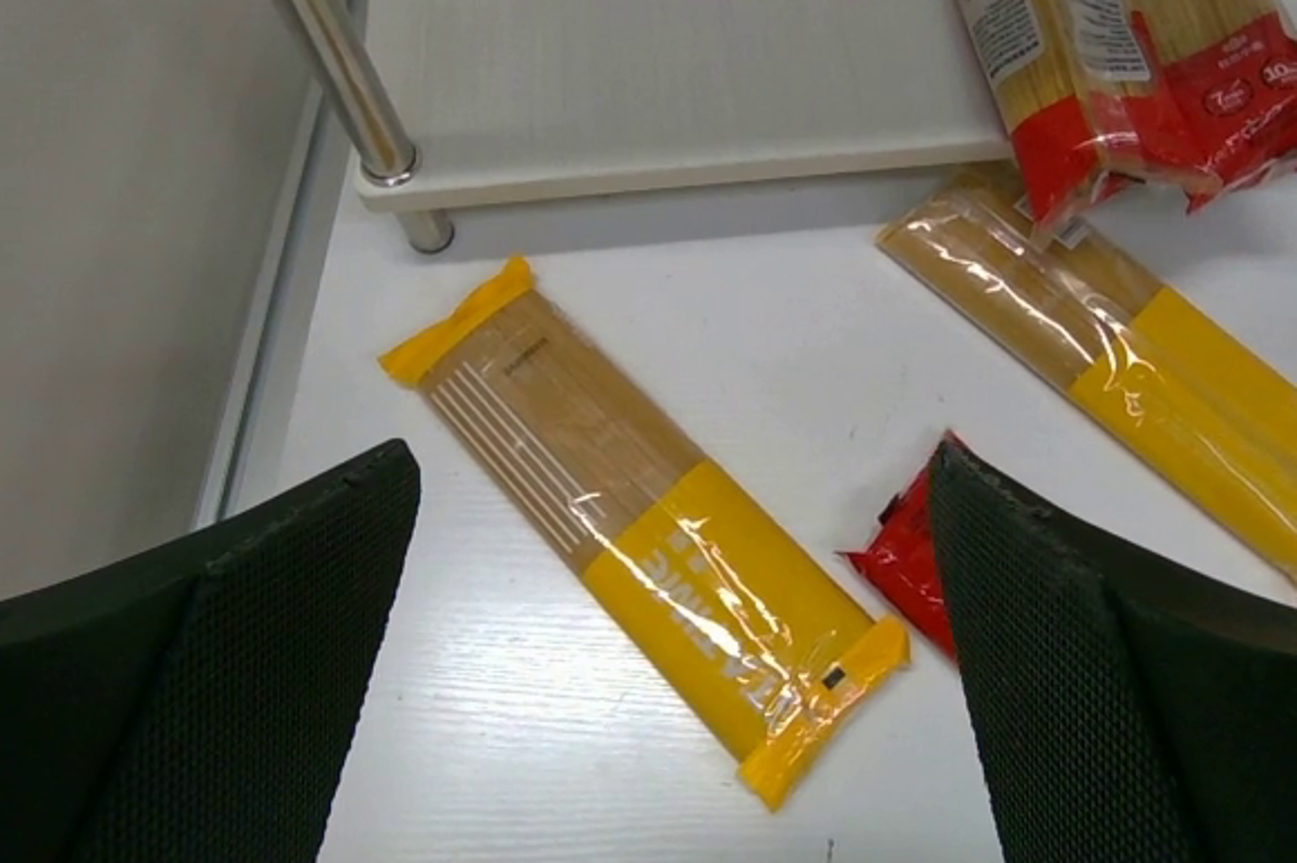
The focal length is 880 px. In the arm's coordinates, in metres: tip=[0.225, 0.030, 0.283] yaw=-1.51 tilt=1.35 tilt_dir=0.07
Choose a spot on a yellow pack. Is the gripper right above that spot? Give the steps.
Yellow pack: at (754, 636)
Going straight down, the gripper lands at: (693, 660)
Offset right in the picture ≈ 0.027 m
Offset up in the picture ≈ 0.009 m
Picture right, in the arm's axes = (cos(yaw), sin(yaw)) = (cos(-1.51), sin(-1.51)) = (0.061, -0.998)
Picture up, in the arm's axes = (-sin(yaw), cos(yaw)) = (0.998, 0.061)
Move = offset right × picture right + offset up × picture up = 0.027 × (0.061, -0.998) + 0.009 × (0.998, 0.061) = (0.011, -0.026) m
Goal = tip + move = (0.225, 0.030) + (0.011, -0.026) = (0.236, 0.004) m
Length of the move = √(0.011² + (-0.026)²) = 0.028 m
Lined up (within 0.02 m)? 0.028 ≥ 0.02, so no
